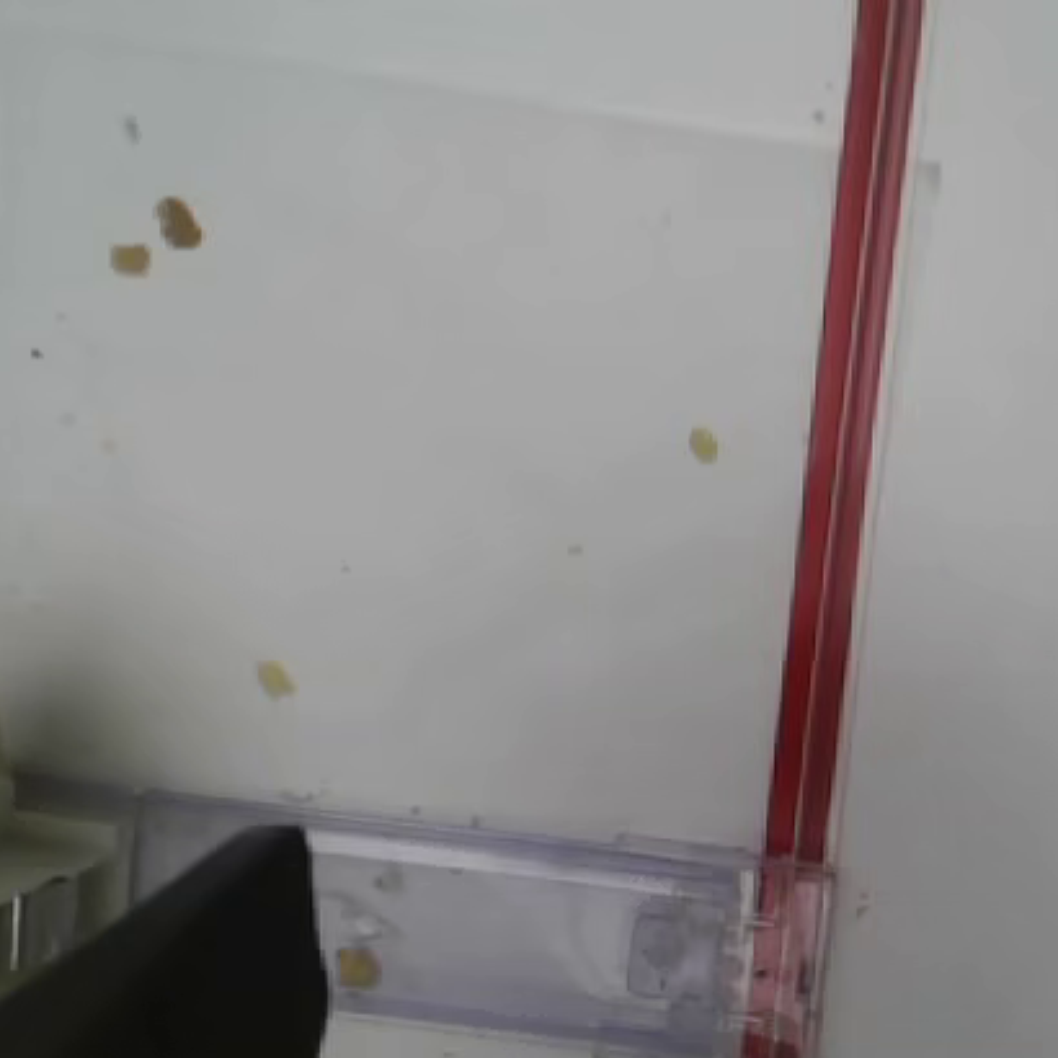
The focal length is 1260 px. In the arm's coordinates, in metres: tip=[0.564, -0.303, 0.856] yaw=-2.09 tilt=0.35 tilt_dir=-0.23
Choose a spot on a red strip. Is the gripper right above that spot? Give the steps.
Red strip: at (834, 574)
Where the gripper would land: (767, 756)
Error right in the picture ≈ 0.011 m
Error up in the picture ≈ 0.029 m
Picture right, in the arm's axes = (cos(yaw), sin(yaw)) = (cos(-2.09), sin(-2.09)) = (-0.496, -0.868)
Picture up, in the arm's axes = (-sin(yaw), cos(yaw)) = (0.868, -0.496)
Move = error right * picture right + error up * picture up = 0.011 * (-0.496, -0.868) + 0.029 * (0.868, -0.496) = (0.020, -0.024) m
Goal = tip + move = (0.564, -0.303) + (0.020, -0.024) = (0.584, -0.327) m
Length of the move = sqrt(0.020^2 + (-0.024)^2) = 0.031 m
Lined up (within 0.02 m)? 0.031 >= 0.02, so no
